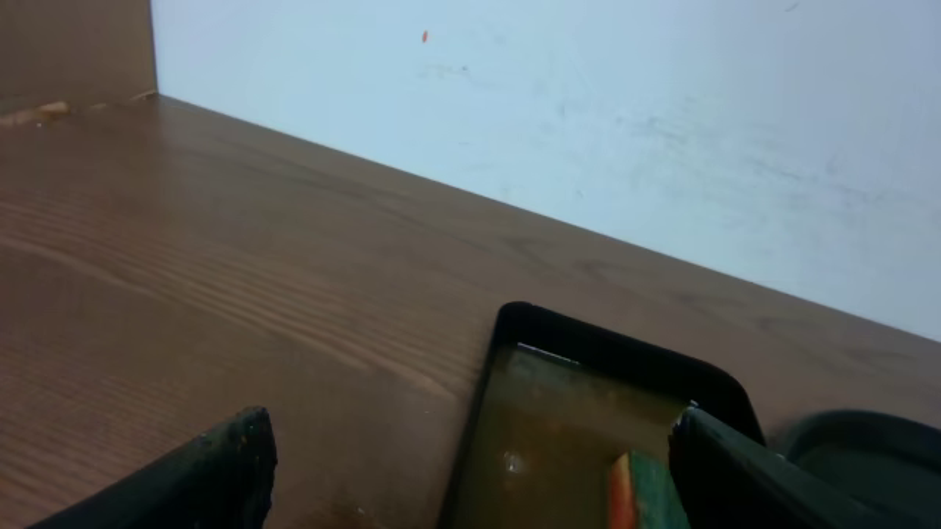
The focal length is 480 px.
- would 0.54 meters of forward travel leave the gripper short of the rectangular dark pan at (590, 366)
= Nope
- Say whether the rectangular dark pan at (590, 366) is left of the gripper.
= Nope
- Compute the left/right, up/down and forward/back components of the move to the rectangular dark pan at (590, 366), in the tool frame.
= Right by 0.089 meters, down by 0.161 meters, forward by 0.227 meters
